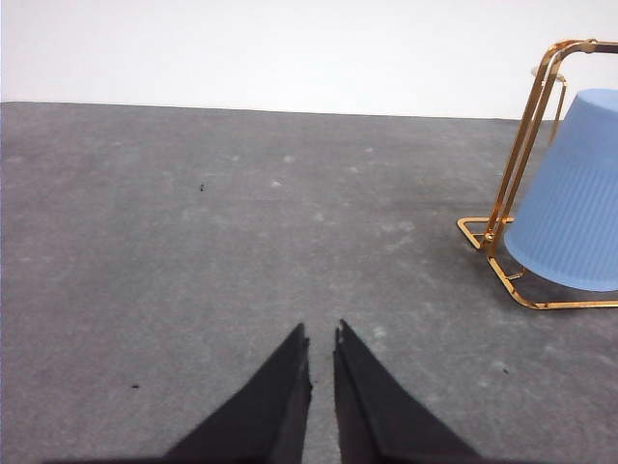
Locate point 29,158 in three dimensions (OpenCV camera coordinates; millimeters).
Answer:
(-325, -82, 491)

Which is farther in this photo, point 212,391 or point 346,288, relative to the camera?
point 346,288

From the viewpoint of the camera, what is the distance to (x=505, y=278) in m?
0.351

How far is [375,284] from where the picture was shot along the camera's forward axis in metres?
0.338

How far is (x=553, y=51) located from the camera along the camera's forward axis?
281 millimetres

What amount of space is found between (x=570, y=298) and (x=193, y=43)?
576mm

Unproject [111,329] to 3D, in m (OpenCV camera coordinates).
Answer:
(-0.133, 0.062, 0.279)

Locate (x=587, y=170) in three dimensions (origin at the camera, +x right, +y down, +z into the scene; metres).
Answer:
(0.154, -0.035, 0.255)

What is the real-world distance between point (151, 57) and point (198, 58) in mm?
67

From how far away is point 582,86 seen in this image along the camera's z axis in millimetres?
708

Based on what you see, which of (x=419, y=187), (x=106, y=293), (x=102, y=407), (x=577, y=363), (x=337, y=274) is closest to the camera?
(x=102, y=407)

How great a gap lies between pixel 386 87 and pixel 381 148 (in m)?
0.152

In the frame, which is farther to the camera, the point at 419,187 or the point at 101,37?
the point at 101,37

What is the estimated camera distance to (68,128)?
0.577 meters

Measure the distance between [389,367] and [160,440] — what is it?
0.434 ft

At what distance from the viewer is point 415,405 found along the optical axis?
0.084 metres

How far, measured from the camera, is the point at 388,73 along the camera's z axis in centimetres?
67.7

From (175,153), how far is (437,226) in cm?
32.1

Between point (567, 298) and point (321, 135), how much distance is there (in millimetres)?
384

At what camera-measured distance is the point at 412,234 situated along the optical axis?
40.5cm

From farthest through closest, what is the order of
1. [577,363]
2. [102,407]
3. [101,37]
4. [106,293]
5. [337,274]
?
[101,37] → [337,274] → [106,293] → [577,363] → [102,407]

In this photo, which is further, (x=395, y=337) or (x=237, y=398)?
(x=395, y=337)

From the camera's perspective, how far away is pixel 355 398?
8.6 centimetres
